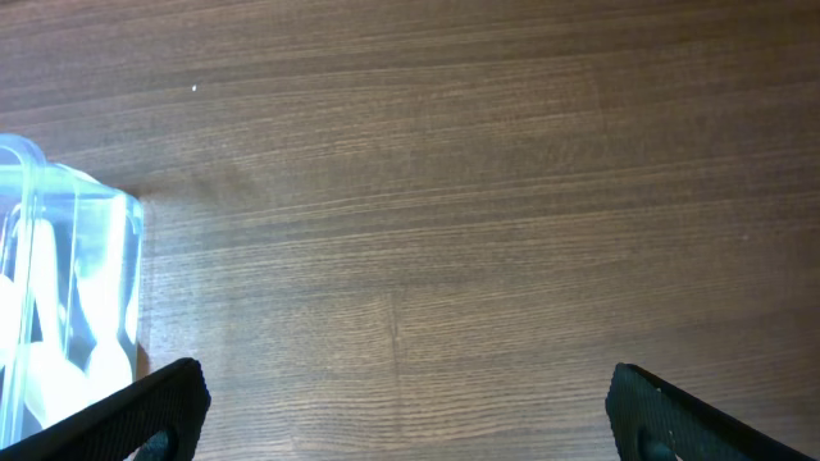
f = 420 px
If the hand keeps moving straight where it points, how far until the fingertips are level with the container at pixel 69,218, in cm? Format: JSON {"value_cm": 21.0}
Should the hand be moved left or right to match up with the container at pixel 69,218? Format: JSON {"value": "left"}
